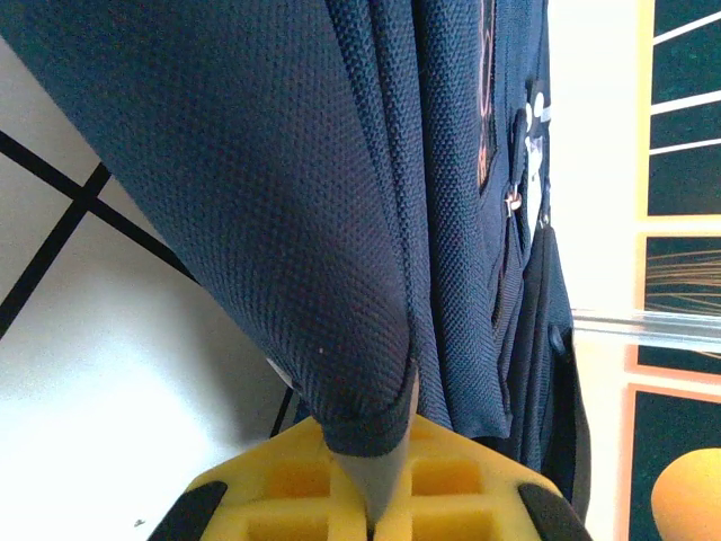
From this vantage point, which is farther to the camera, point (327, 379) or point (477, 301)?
point (477, 301)

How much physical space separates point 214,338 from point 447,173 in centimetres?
8.9

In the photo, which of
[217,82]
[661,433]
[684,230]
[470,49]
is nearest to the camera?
[217,82]

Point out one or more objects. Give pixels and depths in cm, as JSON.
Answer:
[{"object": "backpack", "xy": [283, 169], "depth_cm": 5.4}]

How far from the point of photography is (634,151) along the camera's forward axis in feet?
1.471

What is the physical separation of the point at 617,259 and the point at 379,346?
653 millimetres

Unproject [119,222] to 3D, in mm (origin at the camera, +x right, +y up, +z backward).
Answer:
(-62, 13, -115)

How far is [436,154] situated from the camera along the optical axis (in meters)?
0.101

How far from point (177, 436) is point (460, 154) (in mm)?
113

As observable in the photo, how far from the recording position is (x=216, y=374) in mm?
144

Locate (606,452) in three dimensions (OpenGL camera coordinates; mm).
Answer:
(377, -272, -669)

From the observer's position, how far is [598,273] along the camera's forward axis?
0.652 m

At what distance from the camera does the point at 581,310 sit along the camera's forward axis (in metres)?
0.763

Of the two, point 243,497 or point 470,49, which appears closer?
point 243,497

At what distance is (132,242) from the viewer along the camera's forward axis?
11.9cm

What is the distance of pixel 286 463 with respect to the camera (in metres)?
0.071

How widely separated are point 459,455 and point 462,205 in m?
0.059

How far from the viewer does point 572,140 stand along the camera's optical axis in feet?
1.485
